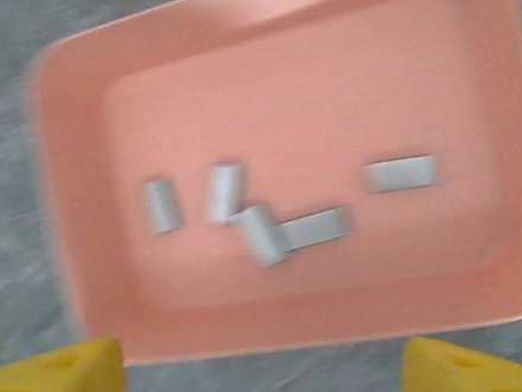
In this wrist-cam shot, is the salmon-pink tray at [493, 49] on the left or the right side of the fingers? right
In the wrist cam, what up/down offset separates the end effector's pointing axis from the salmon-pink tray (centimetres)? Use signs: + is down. -4.5
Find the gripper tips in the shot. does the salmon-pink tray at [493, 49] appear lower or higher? higher
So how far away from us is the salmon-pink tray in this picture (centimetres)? 16.5
